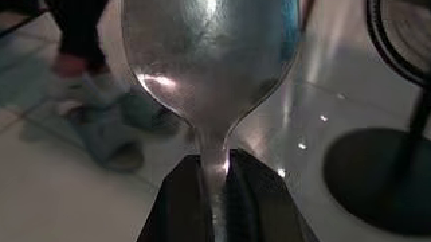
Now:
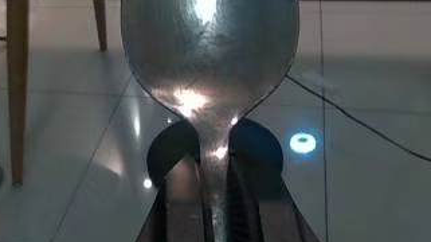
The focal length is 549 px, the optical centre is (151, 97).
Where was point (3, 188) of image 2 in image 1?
[175, 139]
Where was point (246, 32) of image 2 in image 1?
moved
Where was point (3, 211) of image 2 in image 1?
[171, 160]
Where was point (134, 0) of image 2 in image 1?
moved
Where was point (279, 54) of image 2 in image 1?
moved
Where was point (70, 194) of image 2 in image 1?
hidden
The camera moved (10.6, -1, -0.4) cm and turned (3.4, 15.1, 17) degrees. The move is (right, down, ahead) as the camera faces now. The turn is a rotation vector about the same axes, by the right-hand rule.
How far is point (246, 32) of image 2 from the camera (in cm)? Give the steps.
Same point in image 1: it moved, so can't triangulate
Depth by eye: about 12.1 cm
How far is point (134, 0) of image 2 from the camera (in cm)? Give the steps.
Same point in image 1: it moved, so can't triangulate
Depth by eye: about 13.0 cm
